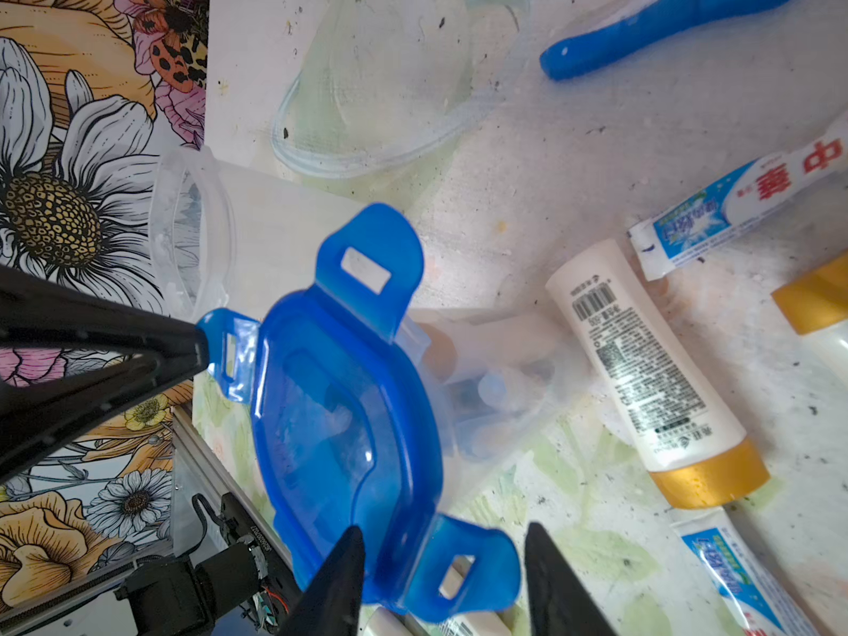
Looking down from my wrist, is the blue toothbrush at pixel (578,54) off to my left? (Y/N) N
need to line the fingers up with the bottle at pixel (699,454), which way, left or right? Right
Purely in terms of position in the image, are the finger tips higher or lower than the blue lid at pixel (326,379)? Lower
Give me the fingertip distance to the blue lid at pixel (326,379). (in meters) Around 0.055 m
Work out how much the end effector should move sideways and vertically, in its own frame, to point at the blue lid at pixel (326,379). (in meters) Left 0.037 m / up 0.026 m
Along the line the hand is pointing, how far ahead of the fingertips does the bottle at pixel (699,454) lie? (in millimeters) Around 56 mm
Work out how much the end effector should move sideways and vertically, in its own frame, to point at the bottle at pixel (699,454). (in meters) Right 0.111 m / down 0.025 m
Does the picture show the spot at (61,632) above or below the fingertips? Below
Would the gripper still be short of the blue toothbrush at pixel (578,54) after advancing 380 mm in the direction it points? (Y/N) N
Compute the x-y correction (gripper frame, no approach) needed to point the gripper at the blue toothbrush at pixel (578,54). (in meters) Right 0.067 m / up 0.125 m
